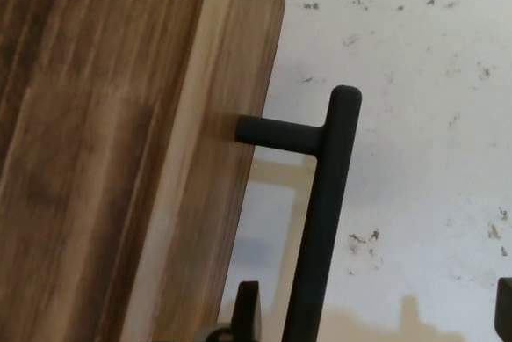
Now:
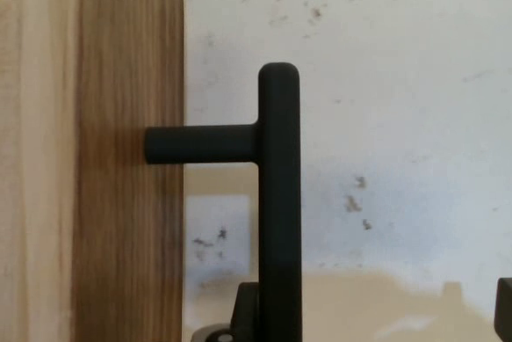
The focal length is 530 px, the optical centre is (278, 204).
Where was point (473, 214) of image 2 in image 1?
out of view
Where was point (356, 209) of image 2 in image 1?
[496, 237]
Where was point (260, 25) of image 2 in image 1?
[438, 71]
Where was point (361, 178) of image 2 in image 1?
[504, 212]
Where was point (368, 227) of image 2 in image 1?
[504, 254]
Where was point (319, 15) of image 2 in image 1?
[490, 73]
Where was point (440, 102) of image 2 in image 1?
out of view
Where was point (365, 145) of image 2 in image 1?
out of view
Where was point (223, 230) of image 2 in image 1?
[376, 232]
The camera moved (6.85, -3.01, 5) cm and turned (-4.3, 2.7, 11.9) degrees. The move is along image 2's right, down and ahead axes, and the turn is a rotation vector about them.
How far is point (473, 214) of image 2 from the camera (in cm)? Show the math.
Same point in image 1: out of view, so can't triangulate
Estimated depth: about 24.5 cm
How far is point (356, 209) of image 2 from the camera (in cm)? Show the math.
Same point in image 1: (496, 237)
Lens distortion: small
With the camera's turn undone = (496, 237) rotated by (4.3, -2.7, -11.9) degrees = (466, 155)
Shift in x = 466 - 356 = 110 px
Pixels from centre = 466 - 278 = 188 px
Depth = (focal length * move right - pixels from centre * move ahead) / shift = (530 * 6.85 - 188 * 5) / 110 = (3630.5 - 940) / 110 = 2690.5 / 110 = 24.5 cm
